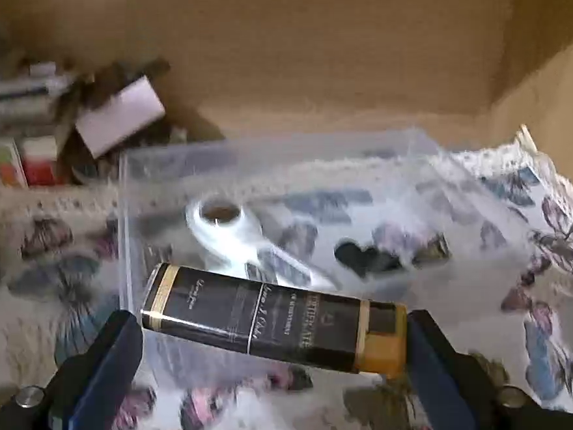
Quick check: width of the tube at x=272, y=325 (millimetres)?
Something like 22 millimetres.

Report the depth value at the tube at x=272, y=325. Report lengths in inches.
4.3 inches or so.

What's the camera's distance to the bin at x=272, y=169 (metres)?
Close to 0.355 metres.

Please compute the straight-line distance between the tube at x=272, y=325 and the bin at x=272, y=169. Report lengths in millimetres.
Close to 256 millimetres.

